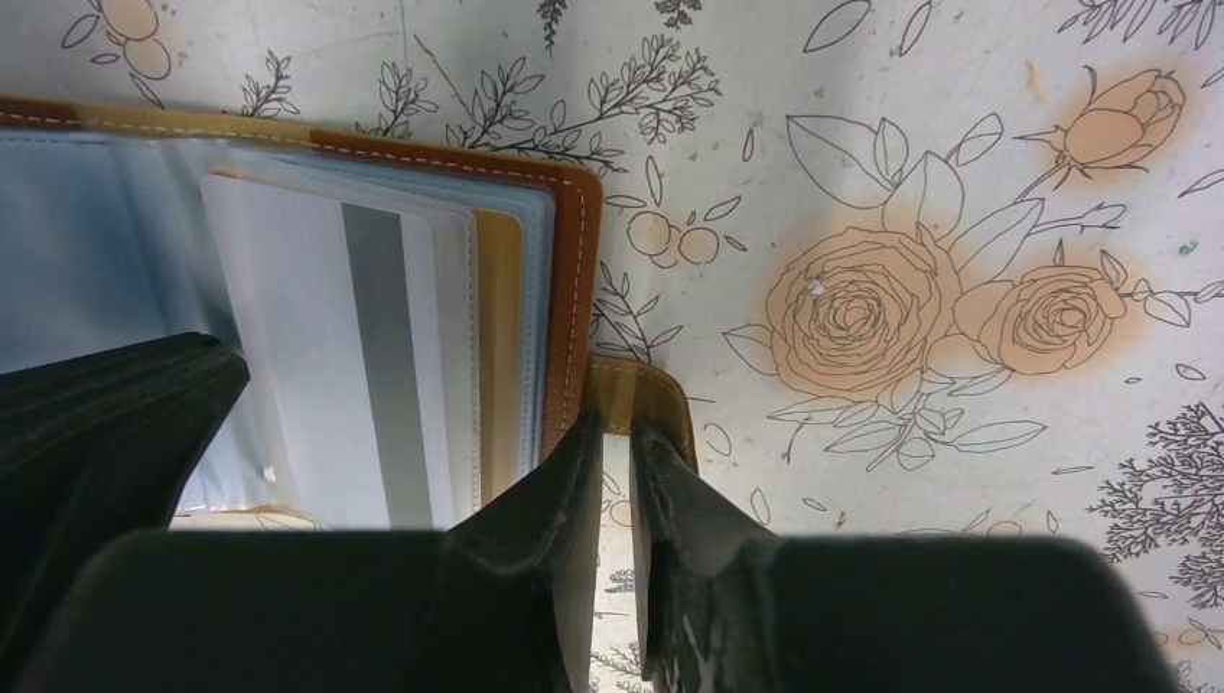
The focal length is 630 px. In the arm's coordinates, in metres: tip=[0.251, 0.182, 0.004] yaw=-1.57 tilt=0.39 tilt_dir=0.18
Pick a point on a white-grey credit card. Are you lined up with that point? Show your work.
White-grey credit card: at (361, 361)
Where the gripper would land: (615, 427)
Error right in the image ~ -0.056 m
Error up in the image ~ 0.021 m
Image right, in the arm's axes = (cos(yaw), sin(yaw)) = (cos(-1.57), sin(-1.57)) = (0.001, -1.000)
Image up, in the arm's axes = (-sin(yaw), cos(yaw)) = (1.000, 0.001)
Move = error right * image right + error up * image up = -0.056 * (0.001, -1.000) + 0.021 * (1.000, 0.001) = (0.021, 0.056) m
New position = tip + move = (0.251, 0.182) + (0.021, 0.056) = (0.272, 0.238) m
Distance to move = sqrt(0.021**2 + 0.056**2) = 0.060 m
Lined up (within 0.02 m)? 0.060 >= 0.02, so no
